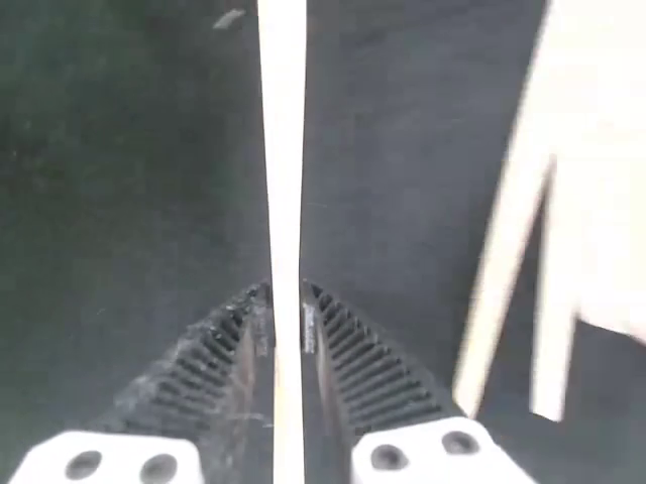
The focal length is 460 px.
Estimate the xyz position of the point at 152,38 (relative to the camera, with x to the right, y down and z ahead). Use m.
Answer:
(-0.049, -0.058, 0.136)

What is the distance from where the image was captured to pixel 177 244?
156 mm

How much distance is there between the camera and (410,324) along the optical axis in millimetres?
177

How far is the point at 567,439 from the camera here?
20.3cm

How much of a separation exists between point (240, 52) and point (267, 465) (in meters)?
0.150

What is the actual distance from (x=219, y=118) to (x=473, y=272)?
0.107 m

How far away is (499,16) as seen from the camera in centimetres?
14.4

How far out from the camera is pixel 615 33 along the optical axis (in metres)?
0.152

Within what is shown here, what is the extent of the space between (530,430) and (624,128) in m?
0.129

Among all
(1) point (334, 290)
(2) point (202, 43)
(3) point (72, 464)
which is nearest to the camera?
(3) point (72, 464)

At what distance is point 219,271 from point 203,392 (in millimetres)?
76

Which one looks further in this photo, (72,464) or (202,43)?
(202,43)

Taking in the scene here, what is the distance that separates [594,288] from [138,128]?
17.8cm

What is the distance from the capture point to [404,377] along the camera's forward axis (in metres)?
0.093

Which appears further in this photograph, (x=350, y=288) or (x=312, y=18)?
(x=350, y=288)

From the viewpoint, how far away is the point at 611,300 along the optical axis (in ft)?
0.604

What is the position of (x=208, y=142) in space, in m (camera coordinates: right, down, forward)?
(-0.035, -0.030, 0.147)

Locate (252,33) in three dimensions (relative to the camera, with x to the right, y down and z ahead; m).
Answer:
(-0.019, -0.061, 0.139)

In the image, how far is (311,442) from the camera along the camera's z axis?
17.8cm

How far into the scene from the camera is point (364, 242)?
164 millimetres

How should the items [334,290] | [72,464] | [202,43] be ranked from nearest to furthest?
[72,464], [202,43], [334,290]

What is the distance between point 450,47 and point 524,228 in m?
0.071

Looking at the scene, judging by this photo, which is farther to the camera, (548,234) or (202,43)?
(548,234)
